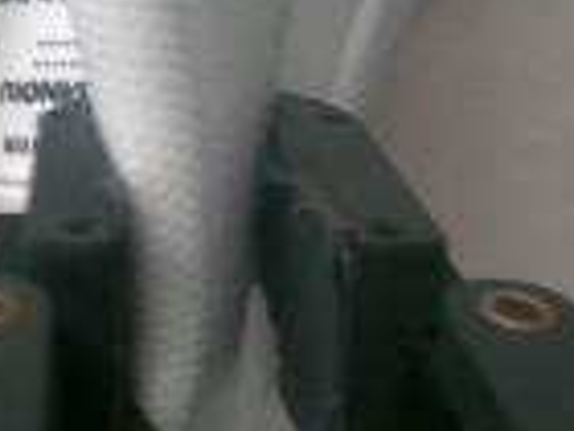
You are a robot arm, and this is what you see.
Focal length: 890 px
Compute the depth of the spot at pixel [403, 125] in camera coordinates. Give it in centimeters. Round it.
About 39 cm.
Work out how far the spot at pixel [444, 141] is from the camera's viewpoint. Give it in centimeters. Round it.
About 37 cm.
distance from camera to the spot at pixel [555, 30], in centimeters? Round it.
About 37 cm.
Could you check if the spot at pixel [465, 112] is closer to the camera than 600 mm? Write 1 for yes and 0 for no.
1
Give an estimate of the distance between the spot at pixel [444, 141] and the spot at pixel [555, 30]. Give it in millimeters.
About 60 mm.
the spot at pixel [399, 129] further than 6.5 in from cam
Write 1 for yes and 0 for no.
1
